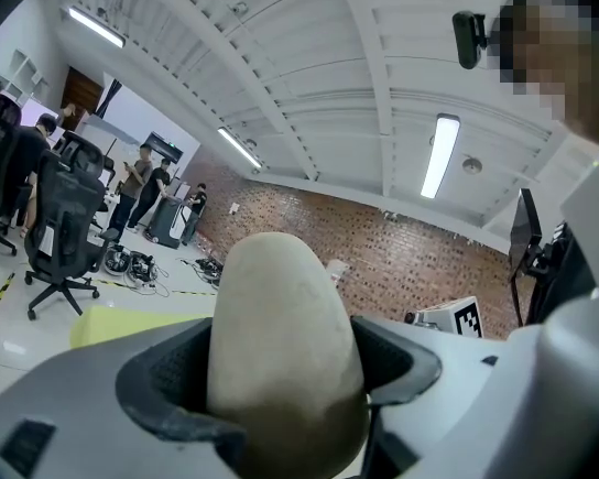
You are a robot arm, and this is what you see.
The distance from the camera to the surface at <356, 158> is 8.1 ft.
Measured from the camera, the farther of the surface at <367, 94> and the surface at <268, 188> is the surface at <268, 188>.
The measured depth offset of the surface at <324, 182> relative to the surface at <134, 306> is 7.5 ft.
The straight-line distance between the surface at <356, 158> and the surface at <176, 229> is 12.3 ft.
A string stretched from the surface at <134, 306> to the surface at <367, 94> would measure 10.2 ft.
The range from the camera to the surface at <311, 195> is 10.9 ft.
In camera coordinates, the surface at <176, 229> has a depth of 10.0 ft.
